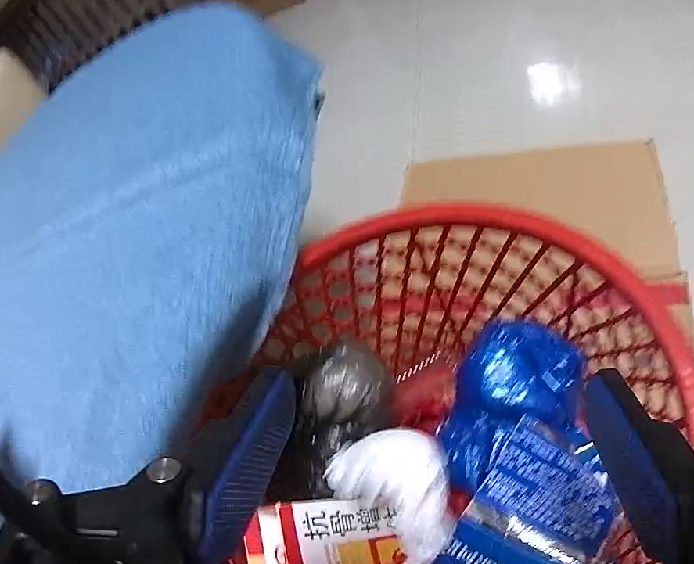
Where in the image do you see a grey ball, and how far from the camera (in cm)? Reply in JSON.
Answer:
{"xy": [346, 384], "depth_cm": 25.4}

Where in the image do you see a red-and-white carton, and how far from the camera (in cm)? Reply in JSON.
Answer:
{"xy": [326, 552], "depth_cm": 18.1}

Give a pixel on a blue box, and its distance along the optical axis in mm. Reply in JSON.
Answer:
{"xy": [530, 544], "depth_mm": 166}

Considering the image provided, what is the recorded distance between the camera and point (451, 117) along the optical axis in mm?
1105

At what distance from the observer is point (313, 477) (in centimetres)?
24.8

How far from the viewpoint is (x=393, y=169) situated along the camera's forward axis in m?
1.099

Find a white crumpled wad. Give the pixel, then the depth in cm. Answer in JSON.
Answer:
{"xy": [404, 482], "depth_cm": 19.8}

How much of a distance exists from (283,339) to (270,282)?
49 mm

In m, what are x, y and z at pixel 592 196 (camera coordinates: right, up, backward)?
(0.195, 0.067, -0.344)

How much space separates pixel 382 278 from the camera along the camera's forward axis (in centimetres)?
26.8

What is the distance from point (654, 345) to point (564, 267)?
6.0 centimetres

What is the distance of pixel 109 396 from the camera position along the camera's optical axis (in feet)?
0.707

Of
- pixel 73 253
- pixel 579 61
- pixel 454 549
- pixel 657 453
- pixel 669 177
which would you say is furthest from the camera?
pixel 579 61

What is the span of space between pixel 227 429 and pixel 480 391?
0.528 feet

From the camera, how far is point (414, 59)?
1.305 metres

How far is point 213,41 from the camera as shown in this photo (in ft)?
1.338

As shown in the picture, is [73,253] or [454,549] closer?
[454,549]

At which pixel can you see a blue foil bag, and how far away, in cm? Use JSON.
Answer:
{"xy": [522, 380], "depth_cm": 21.7}

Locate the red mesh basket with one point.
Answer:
(678, 341)

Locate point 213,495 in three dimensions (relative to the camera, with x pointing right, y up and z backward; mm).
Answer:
(-24, -37, -77)

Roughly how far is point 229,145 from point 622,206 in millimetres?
292

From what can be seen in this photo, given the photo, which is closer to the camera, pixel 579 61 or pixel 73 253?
pixel 73 253

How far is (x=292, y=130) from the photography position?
278 millimetres
